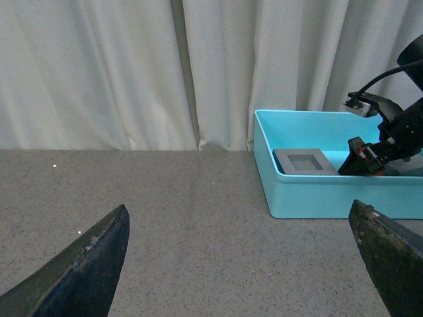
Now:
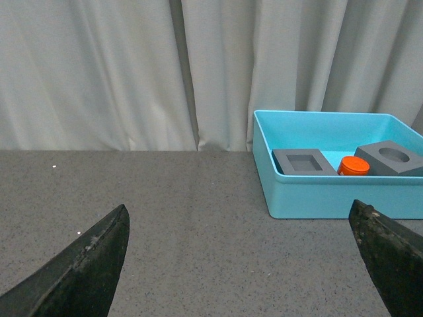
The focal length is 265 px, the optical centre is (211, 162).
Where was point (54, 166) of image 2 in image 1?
[54, 166]
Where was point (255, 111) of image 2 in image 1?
[256, 111]
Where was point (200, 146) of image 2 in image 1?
[201, 145]
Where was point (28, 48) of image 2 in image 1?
[28, 47]
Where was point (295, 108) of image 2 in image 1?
[296, 108]
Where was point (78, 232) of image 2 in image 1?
[79, 232]
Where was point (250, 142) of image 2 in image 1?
[251, 142]
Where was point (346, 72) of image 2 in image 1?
[347, 72]
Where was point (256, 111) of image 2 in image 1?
[256, 110]
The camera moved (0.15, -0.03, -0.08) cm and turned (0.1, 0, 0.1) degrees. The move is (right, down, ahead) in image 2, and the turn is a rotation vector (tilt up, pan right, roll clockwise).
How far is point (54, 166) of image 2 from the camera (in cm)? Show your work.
In image 1: (54, 166)
Lens distortion: small
Corrected for the turn = (54, 166) rotated by (-0.1, 0, -0.1) degrees = (54, 167)
Disparity in y = 167 - 166 = 1 px, too small to triangulate
Estimated depth ~ 56.9 cm
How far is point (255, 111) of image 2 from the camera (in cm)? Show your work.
In image 1: (256, 111)
Lens distortion: small
Corrected for the turn = (256, 111) rotated by (-0.1, 0, -0.1) degrees = (256, 111)
Disparity in x = 256 - 255 = 1 px, too small to triangulate
Estimated depth ~ 58.1 cm
